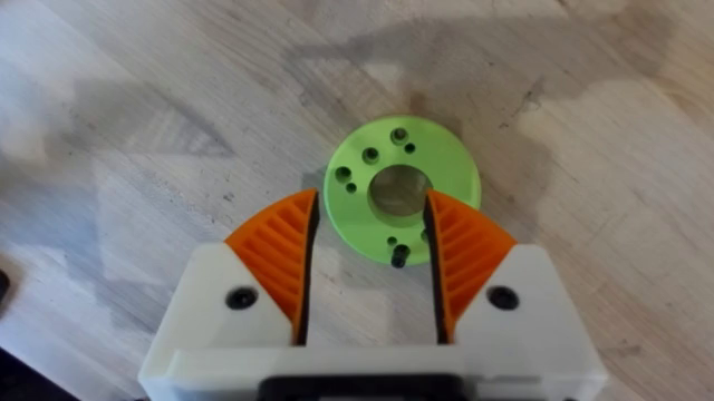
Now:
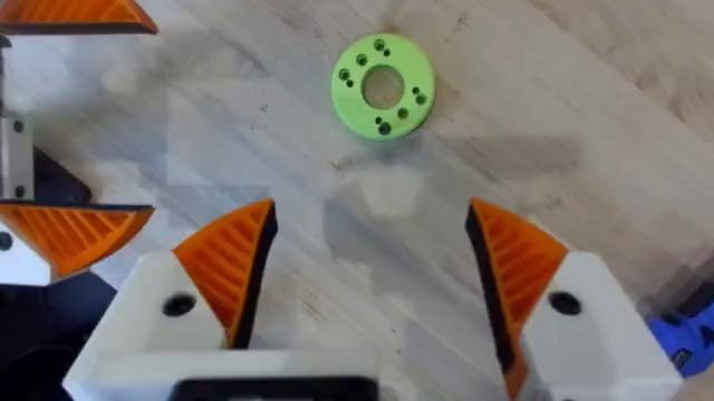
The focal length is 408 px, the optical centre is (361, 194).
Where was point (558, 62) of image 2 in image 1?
[674, 169]
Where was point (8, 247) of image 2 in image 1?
out of view
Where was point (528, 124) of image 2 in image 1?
[610, 250]
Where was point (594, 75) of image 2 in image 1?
out of view
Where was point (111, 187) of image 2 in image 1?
[33, 276]
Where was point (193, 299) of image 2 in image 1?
on the gripper
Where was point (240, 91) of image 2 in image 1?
[194, 173]
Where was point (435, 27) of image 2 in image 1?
[488, 102]
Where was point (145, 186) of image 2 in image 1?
[77, 279]
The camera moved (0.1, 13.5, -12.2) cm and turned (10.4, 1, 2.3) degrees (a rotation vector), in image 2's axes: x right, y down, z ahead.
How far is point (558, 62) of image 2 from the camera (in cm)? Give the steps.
Match in image 1: (674, 169)
Lens distortion: small
Corrected for the turn = (674, 169) rotated by (-10.4, -1, -2.3) degrees = (664, 231)
Disparity in y = 231 − 62 = 169 px
Pixels from centre = 231 − 194 = 37 px
Depth = (focal length × move down − pixels from centre × move ahead) / disparity = (408 × 13.5 − 37 × (-12.2)) / 169 = (5508 − (-451.4)) / 169 = 5959.4 / 169 = 35.3 cm
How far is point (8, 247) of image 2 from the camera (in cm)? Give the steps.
Match in image 1: out of view, so can't triangulate
Estimated depth ≈ 21.9 cm
